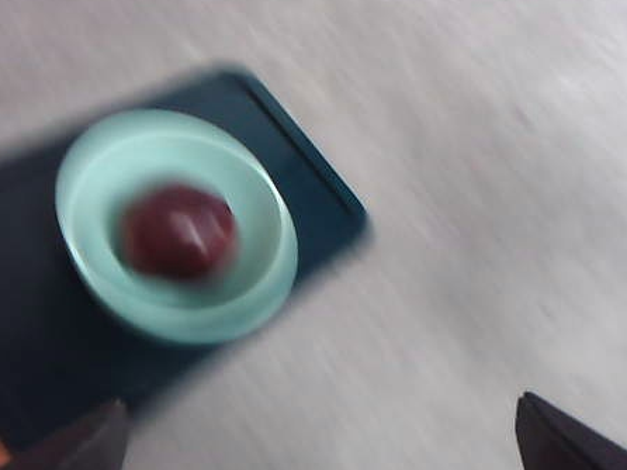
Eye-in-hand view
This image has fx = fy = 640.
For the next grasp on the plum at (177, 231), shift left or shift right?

left

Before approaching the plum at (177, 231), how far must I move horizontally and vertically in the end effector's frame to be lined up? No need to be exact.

8 centimetres left, 4 centimetres down

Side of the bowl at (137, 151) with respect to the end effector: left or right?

left

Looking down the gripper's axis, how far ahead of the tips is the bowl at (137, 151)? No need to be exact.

26 centimetres

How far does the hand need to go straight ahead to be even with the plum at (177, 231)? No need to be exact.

23 centimetres

